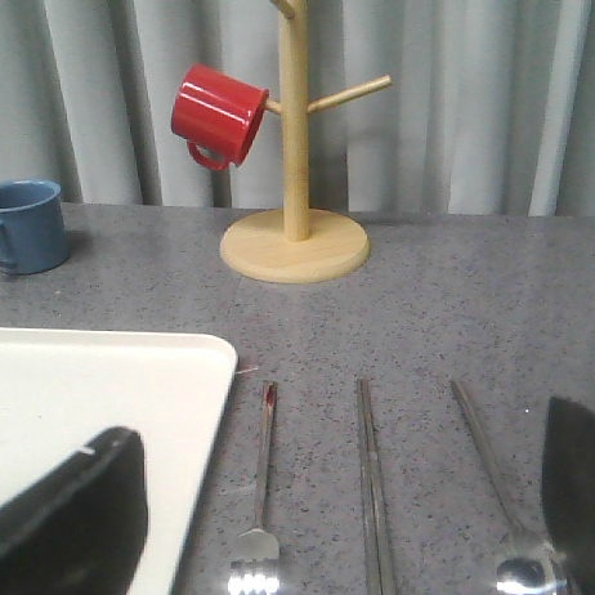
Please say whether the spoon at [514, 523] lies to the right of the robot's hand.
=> yes
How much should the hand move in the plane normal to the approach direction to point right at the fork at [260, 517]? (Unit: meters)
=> 0.046 m left, 0.169 m down
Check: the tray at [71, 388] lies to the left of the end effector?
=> yes
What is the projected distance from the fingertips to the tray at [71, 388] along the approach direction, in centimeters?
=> 29.4 cm
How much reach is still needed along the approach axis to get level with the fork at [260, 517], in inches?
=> 7.4 in
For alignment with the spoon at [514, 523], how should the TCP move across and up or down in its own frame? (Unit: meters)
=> 0.094 m right, 0.171 m down
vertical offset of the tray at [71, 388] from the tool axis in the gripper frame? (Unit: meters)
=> 0.146 m down
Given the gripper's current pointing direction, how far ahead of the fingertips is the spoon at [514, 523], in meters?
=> 0.188 m
